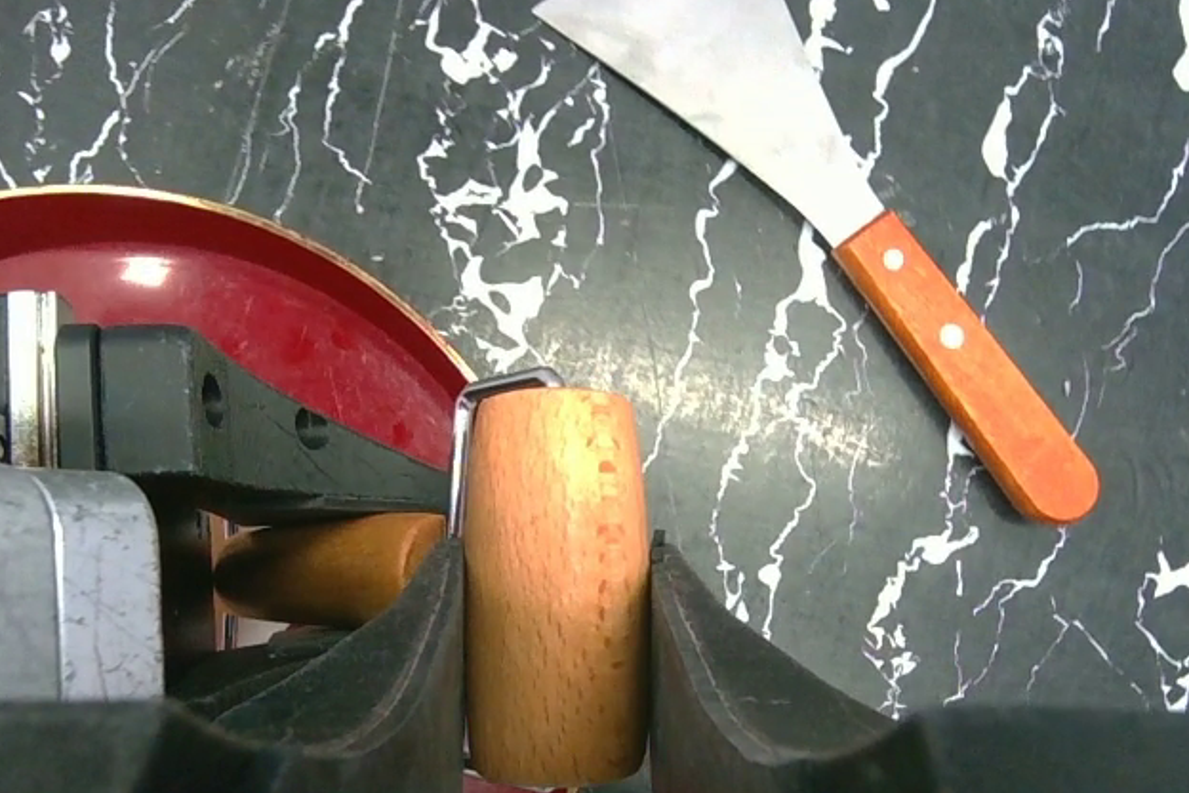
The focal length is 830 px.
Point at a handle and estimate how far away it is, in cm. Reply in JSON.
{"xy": [1043, 471], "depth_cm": 25.9}
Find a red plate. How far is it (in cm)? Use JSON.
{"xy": [151, 258], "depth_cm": 26.7}
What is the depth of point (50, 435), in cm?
11.4
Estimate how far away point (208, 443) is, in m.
0.12
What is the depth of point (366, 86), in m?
0.28
